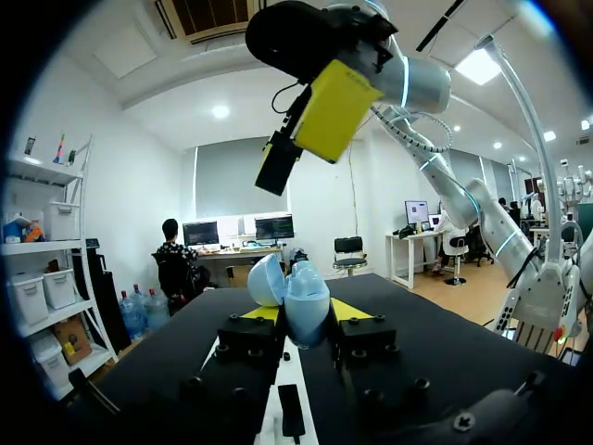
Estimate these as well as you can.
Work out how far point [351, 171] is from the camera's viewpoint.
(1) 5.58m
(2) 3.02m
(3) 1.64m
(2)
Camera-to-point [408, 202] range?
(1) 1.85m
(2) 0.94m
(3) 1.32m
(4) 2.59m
(4)
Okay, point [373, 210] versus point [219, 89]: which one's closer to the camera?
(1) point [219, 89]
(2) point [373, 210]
(1)
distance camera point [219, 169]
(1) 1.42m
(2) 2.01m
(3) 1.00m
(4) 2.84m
(4)
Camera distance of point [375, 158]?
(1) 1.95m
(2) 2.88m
(2)
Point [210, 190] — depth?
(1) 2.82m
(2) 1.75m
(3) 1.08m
(1)
